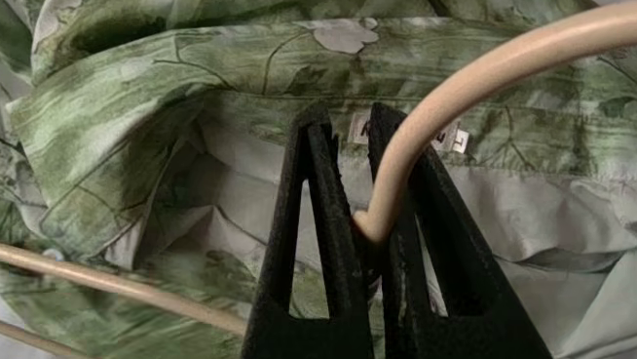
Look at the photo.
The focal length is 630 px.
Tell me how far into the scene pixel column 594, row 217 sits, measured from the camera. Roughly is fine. 306 mm.
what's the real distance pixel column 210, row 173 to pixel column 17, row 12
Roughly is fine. 135 mm.
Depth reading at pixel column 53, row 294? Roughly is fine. 335 mm.
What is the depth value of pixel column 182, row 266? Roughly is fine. 322 mm.
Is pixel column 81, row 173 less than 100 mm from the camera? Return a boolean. False
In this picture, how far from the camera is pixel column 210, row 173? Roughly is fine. 311 mm.
